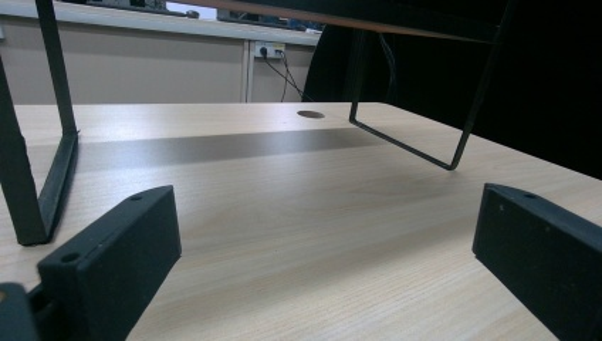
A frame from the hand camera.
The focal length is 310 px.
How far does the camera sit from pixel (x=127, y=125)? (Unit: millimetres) 458
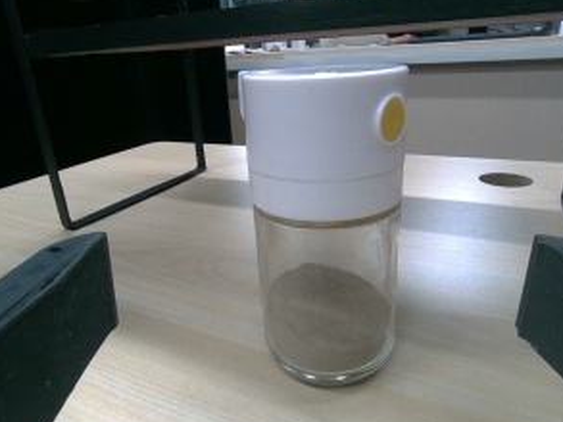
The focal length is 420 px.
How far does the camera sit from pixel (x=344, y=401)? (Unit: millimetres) 212
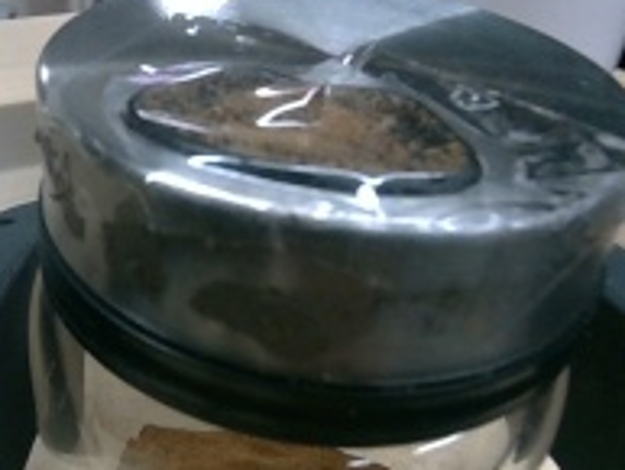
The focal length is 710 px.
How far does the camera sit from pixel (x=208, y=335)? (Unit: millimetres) 61
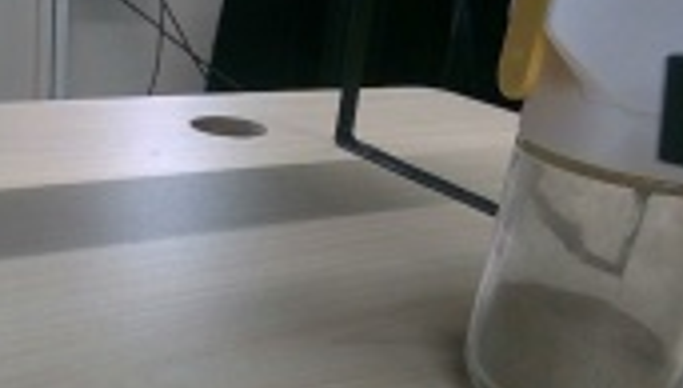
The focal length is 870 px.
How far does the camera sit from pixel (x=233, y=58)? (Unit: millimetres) 1812
